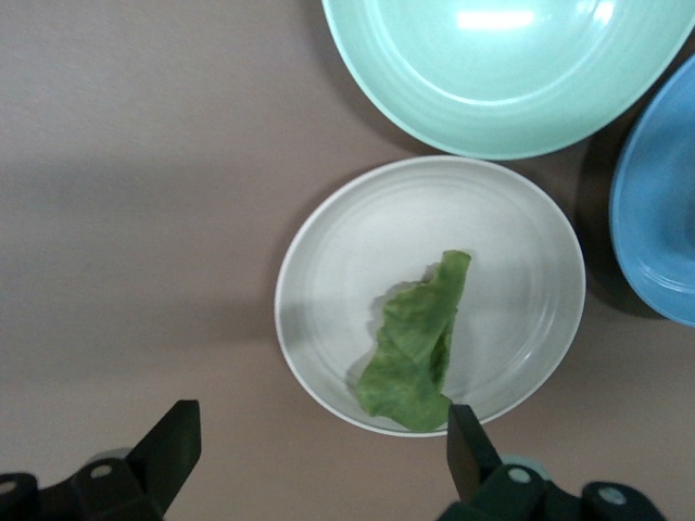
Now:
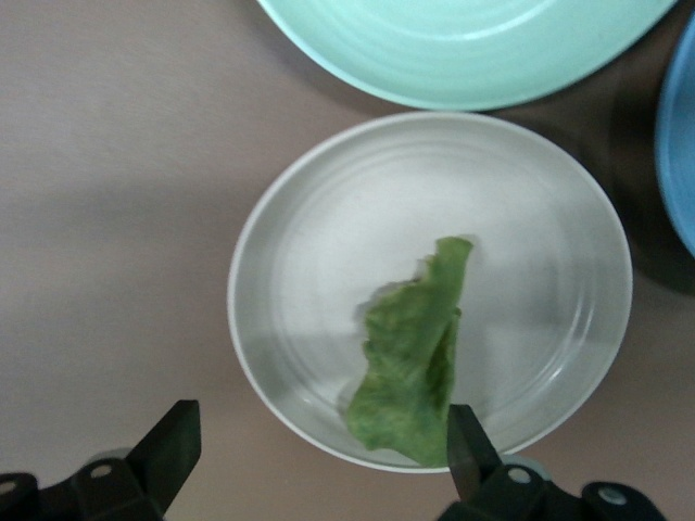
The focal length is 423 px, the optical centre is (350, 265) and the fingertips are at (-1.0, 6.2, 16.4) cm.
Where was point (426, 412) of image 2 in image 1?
[426, 385]
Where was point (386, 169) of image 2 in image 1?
[412, 193]
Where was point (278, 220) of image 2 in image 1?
[322, 224]
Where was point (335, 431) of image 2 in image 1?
[342, 399]
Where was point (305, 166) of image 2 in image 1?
[354, 187]
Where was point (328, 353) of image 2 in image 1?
[345, 334]
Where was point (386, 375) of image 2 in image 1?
[393, 355]
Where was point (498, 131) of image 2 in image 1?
[504, 177]
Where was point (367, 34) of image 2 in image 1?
[413, 89]
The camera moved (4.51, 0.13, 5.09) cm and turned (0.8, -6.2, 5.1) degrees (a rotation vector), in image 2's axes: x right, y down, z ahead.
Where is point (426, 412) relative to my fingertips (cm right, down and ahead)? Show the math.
Match in image 1: (426, 385)
Lens distortion: small
Without the rotation = (426, 385) rotated by (-0.8, 6.2, -5.1) degrees = (486, 385)
Disparity in x = 486 - 426 = 60 px
Pixels from centre = 486 - 350 = 136 px
Depth = (focal length · move right - pixels from centre · move ahead) / disparity = (423 · 4.51 - 136 · 5.09) / 60 = (1907.73 - 692.24) / 60 = 1215.49 / 60 = 20.3 cm
Right of the camera = (x - centre x) · depth / focal length = (426 - 350) · 20.3 / 423 = 3.6 cm
Down from the camera = (y - centre y) · depth / focal length = (412 - 265) · 20.3 / 423 = 7.1 cm
From the fingertips = (right, down, depth) - fingertips = (3.6, 7.1, 20.3) - (-1.0, 6.2, 16.4) = (4.6, 0.9, 3.9) cm
Between the fingers? no
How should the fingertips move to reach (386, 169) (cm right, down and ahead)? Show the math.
Match in image 1: (412, 193)
Lens distortion: small
Without the rotation = (412, 193) rotated by (-0.8, 6.2, -5.1) degrees = (453, 190)
Disparity in x = 453 - 386 = 67 px
Pixels from centre = 453 - 350 = 103 px
Depth = (focal length · move right - pixels from centre · move ahead) / disparity = (423 · 4.51 - 103 · 5.09) / 67 = (1907.73 - 524.27) / 67 = 1383.46 / 67 = 20.6 cm
Right of the camera = (x - centre x) · depth / focal length = (386 - 350) · 20.6 / 423 = 1.8 cm
Down from the camera = (y - centre y) · depth / focal length = (169 - 265) · 20.6 / 423 = -4.7 cm
From the fingertips = (right, down, depth) - fingertips = (1.8, -4.7, 20.6) - (-1.0, 6.2, 16.4) = (2.8, -10.9, 4.2) cm
Between the fingers? no
